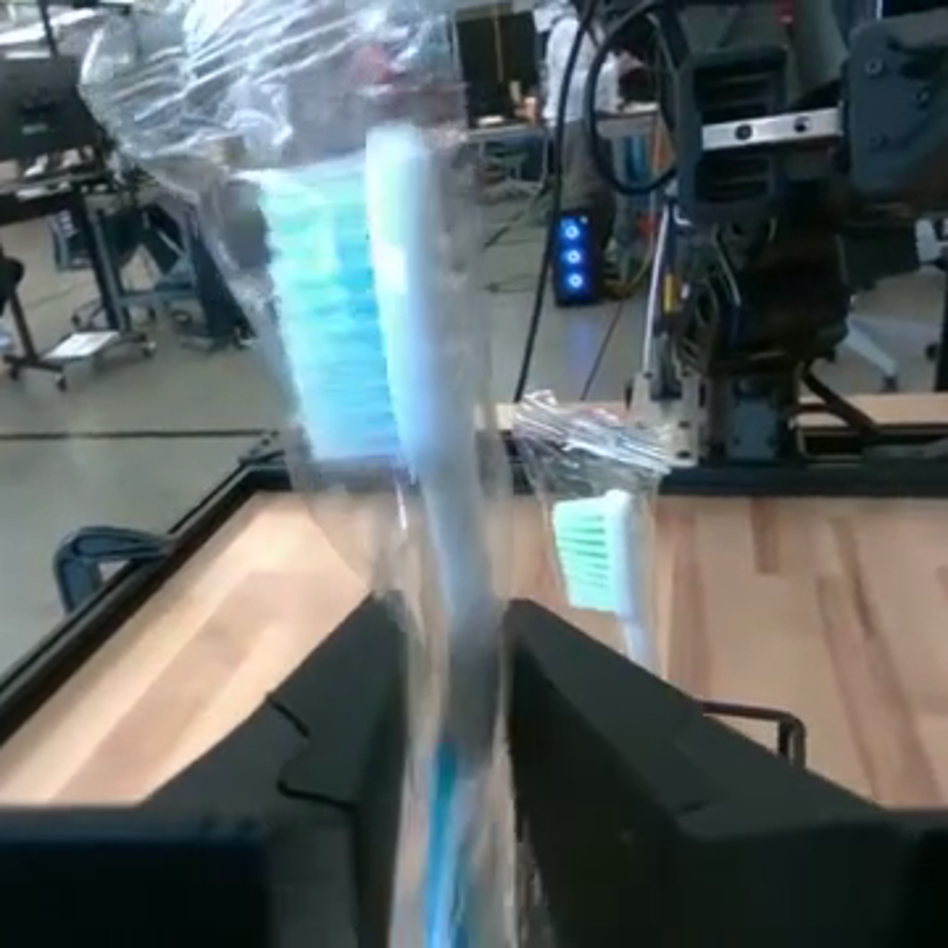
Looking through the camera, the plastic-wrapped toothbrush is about 4 inches away.
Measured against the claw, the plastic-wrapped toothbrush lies left.
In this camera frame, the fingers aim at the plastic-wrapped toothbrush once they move up.
